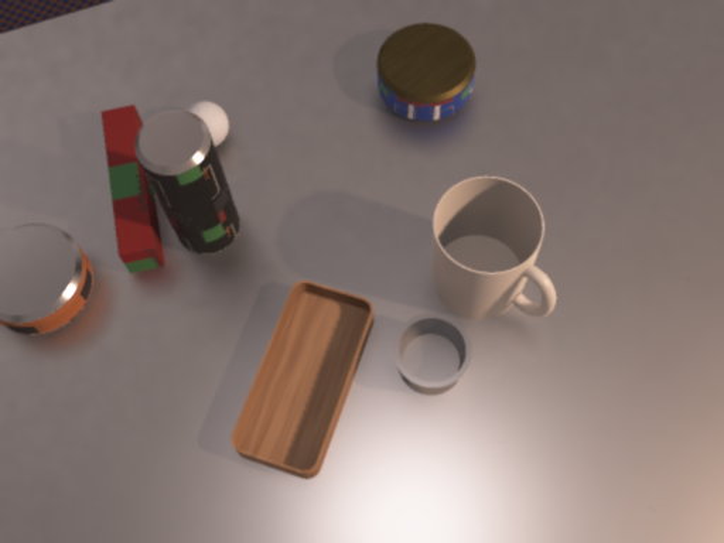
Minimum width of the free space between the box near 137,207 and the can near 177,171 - 14 mm
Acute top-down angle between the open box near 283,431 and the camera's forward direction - 23°
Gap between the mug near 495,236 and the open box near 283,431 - 52 mm
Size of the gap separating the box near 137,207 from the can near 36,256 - 29 mm
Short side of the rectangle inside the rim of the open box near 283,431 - 63 mm
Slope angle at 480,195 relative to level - 89°
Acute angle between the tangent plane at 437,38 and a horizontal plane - 0°
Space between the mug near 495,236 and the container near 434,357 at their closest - 15 mm
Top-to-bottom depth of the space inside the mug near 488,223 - 86 mm
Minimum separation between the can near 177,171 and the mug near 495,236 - 160 mm
